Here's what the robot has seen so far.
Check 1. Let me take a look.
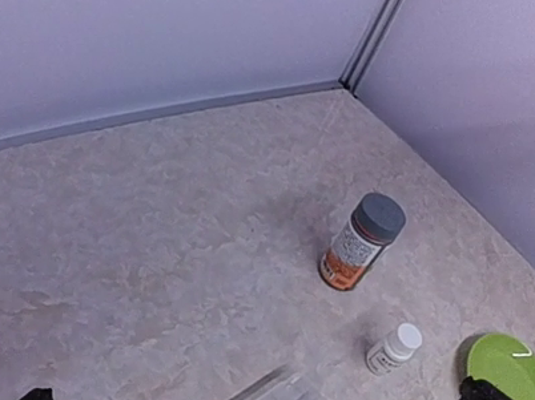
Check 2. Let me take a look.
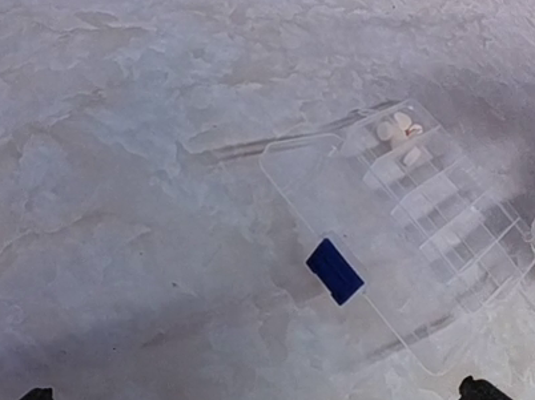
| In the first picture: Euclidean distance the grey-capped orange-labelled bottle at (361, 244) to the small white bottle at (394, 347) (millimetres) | 108 |
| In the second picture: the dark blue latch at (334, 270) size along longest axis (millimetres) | 27 |
